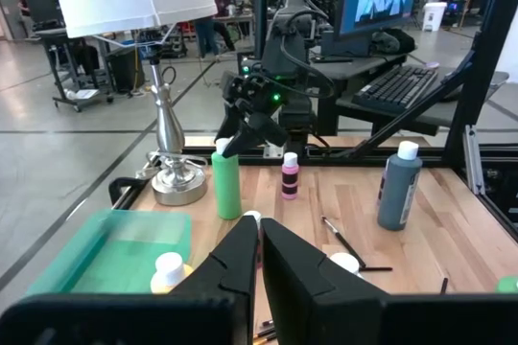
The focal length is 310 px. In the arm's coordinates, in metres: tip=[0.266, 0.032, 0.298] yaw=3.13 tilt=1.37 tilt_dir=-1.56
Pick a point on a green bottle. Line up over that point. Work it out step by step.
Green bottle: at (224, 166)
Spot straight below the gripper: below the picture
Offset right in the picture ≈ -0.034 m
Offset up in the picture ≈ 0.348 m
Picture right, in the arm's axes = (cos(yaw), sin(yaw)) = (cos(3.13), sin(3.13)) = (-1.000, 0.012)
Picture up, in the arm's axes = (-sin(yaw), cos(yaw)) = (-0.012, -1.000)
Move = offset right · picture right + offset up · picture up = -0.034 · (-1.000, 0.012) + 0.348 · (-0.012, -1.000) = (0.030, -0.348) m
Goal = tip + move = (0.266, 0.032) + (0.030, -0.348) = (0.296, -0.316) m
Distance to move = √(0.030² + (-0.348)²) = 0.349 m
Already lined up (within 0.02 m)? 0.349 ≥ 0.02, so no
